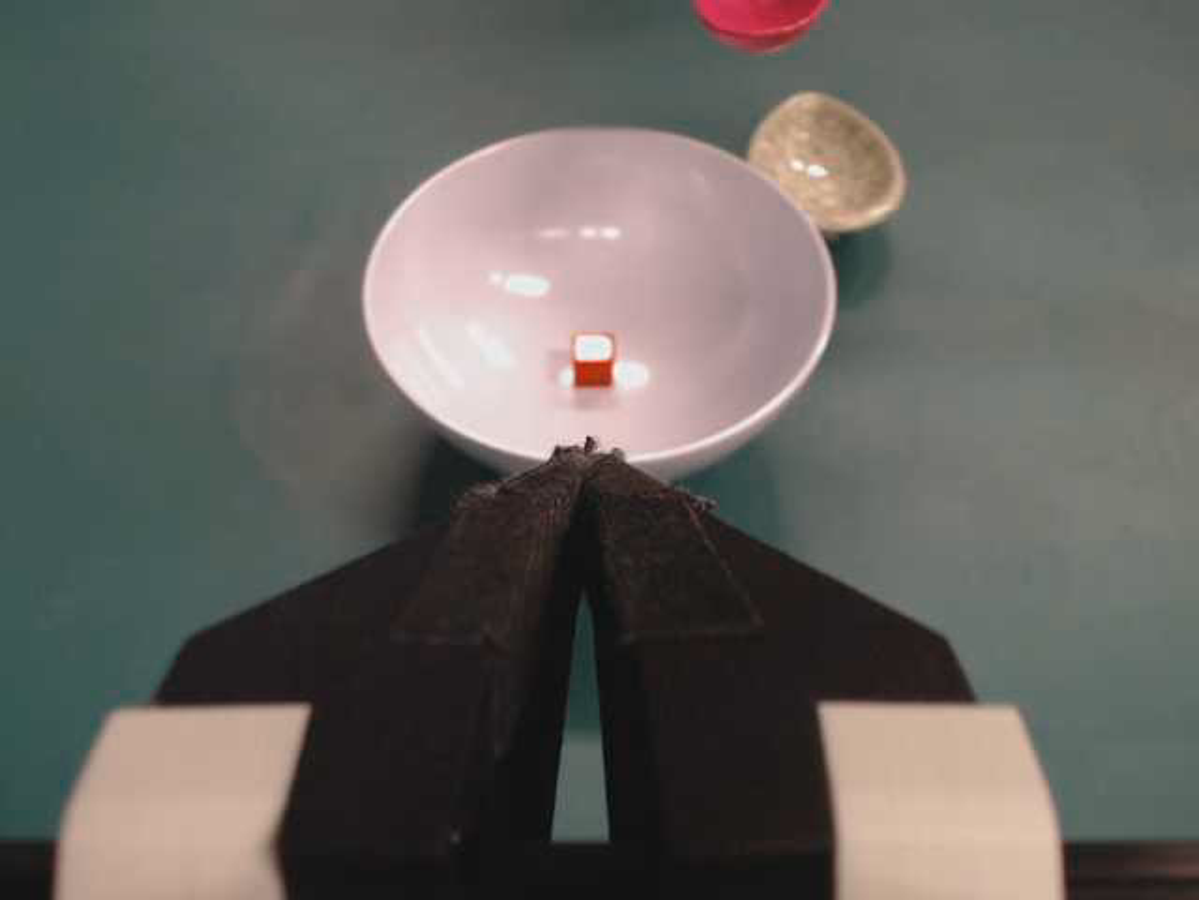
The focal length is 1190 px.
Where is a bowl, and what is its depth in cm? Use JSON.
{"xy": [643, 239], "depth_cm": 30.8}
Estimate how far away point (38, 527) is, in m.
0.292
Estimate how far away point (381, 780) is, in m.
0.069
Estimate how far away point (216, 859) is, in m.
0.065
